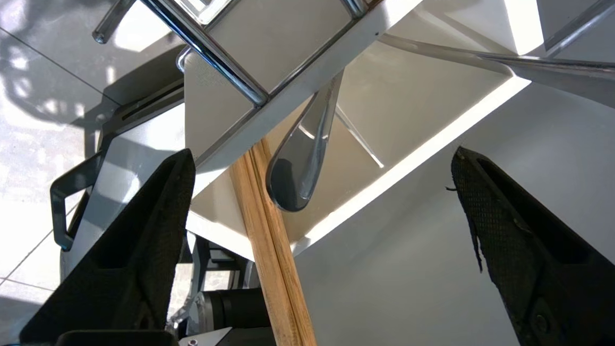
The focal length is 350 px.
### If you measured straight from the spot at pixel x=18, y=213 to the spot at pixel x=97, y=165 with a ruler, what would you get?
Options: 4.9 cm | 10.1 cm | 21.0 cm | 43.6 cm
43.6 cm

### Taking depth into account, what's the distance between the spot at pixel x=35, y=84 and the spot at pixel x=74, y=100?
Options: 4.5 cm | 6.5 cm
6.5 cm

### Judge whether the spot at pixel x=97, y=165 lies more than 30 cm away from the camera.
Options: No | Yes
Yes

